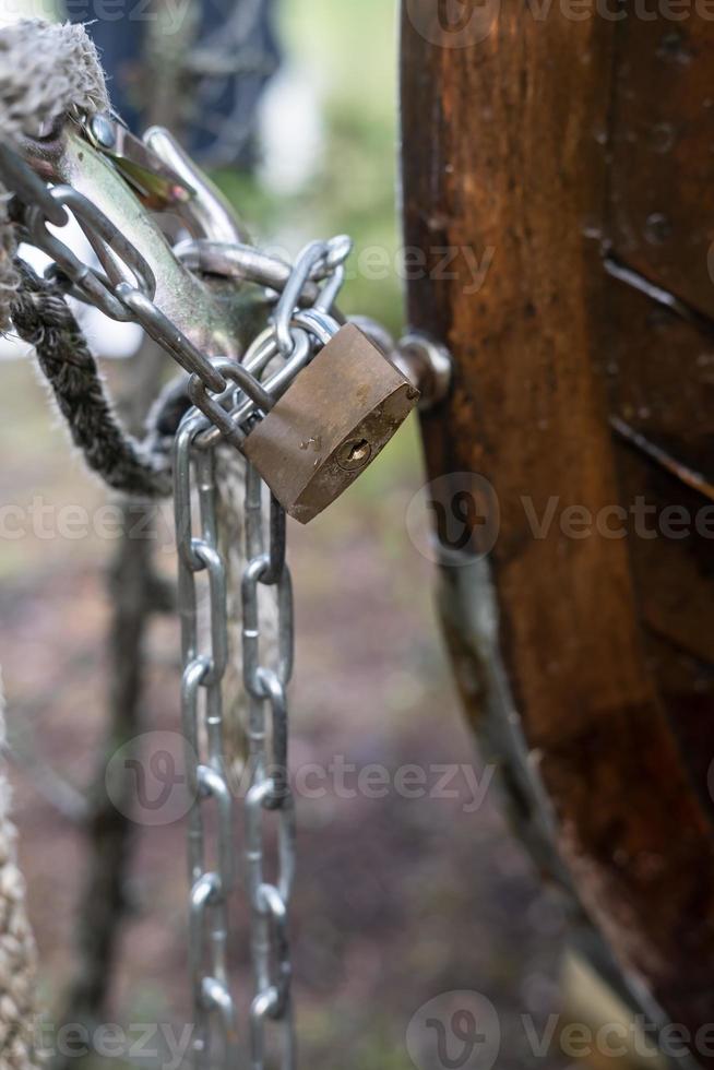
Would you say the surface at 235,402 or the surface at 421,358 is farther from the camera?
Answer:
The surface at 421,358
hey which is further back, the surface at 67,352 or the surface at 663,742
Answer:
The surface at 663,742
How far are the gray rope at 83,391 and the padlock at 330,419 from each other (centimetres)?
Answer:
Approximately 7.3 centimeters
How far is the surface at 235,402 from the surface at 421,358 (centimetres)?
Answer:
Approximately 9.8 centimeters
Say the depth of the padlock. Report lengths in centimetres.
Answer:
Approximately 36.8 centimeters
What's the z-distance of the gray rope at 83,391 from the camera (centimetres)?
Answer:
Approximately 40.3 centimeters
